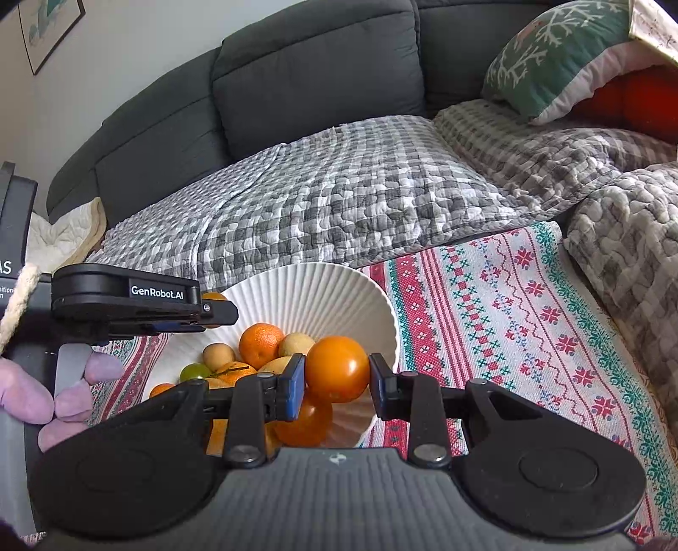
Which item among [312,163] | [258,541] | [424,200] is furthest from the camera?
[312,163]

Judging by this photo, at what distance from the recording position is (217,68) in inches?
28.28

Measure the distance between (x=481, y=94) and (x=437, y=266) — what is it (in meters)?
0.57

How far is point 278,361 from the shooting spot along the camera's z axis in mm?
182

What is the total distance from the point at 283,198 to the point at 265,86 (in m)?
0.51

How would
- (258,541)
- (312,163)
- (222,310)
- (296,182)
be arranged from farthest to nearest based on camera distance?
(312,163), (296,182), (222,310), (258,541)

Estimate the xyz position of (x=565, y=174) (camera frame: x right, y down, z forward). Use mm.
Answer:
(212, -106, 222)

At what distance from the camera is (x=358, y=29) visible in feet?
1.82

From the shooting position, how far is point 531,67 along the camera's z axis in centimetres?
26.1

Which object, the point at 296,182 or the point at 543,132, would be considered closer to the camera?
the point at 543,132

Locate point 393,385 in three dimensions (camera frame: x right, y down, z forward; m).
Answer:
(0.019, 0.032, 0.101)

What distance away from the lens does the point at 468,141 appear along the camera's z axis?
44.7cm

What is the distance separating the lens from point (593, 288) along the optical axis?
0.604 feet

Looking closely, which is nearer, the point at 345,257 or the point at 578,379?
the point at 578,379

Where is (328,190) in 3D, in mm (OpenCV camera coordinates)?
(-9, -111, 349)

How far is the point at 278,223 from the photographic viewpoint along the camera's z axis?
1.140 ft

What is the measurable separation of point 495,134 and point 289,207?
0.32 m

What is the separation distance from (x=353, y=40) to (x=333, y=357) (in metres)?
0.75

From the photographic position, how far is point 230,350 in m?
0.24

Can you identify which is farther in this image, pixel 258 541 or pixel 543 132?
pixel 543 132

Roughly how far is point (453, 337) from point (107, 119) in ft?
4.57

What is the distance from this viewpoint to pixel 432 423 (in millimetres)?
68

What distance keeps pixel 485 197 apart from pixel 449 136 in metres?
0.34
